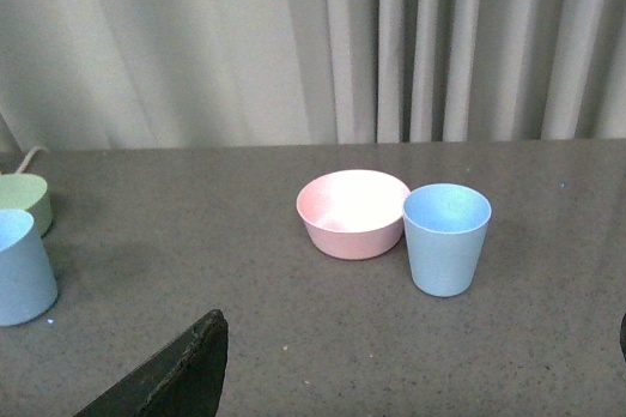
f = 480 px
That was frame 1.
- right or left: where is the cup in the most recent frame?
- right
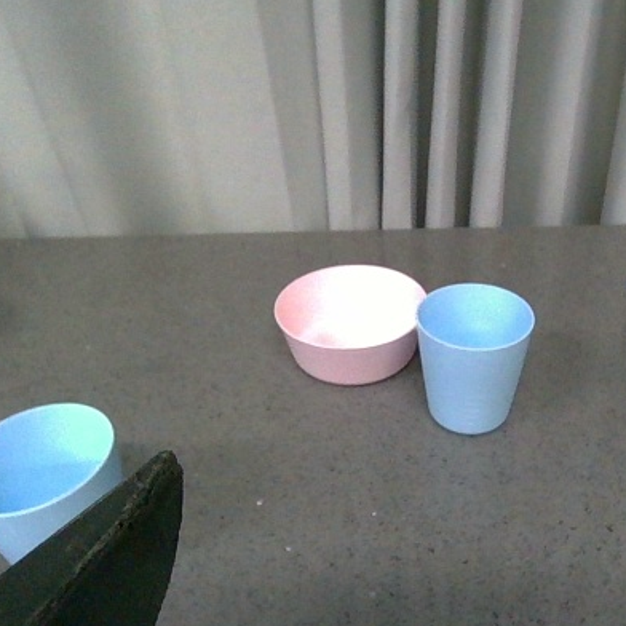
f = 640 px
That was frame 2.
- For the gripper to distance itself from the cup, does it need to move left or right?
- left
